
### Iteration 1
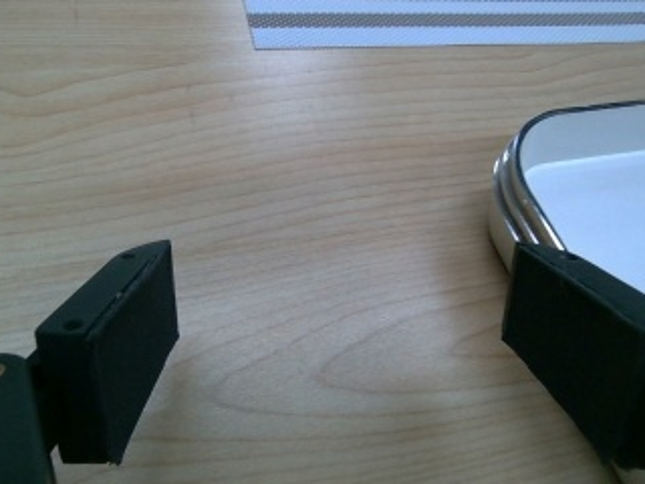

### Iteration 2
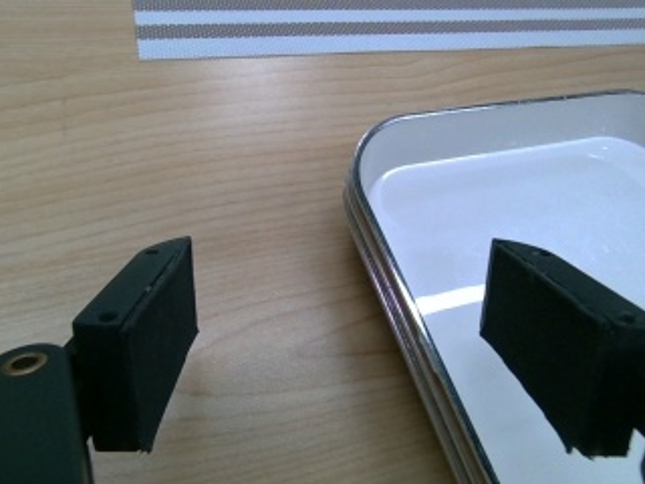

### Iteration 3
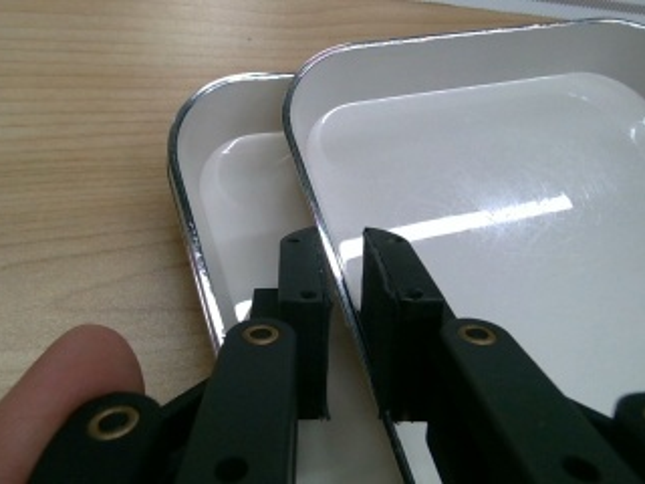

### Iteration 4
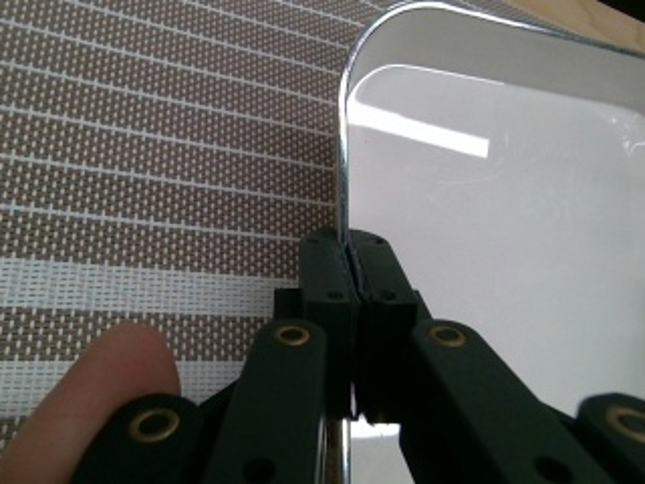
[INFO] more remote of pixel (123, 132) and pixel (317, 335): pixel (123, 132)
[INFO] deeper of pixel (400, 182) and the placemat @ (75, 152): pixel (400, 182)
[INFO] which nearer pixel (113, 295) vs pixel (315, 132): pixel (113, 295)
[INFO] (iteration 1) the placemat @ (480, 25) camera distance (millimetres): 221
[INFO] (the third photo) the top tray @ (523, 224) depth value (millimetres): 139
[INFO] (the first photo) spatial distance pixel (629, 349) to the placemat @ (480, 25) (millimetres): 201
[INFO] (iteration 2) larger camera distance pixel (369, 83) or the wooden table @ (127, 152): pixel (369, 83)
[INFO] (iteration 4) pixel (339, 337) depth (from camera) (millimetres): 76
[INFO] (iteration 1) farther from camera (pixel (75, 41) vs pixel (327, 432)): pixel (75, 41)
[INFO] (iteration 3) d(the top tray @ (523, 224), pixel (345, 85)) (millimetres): 71
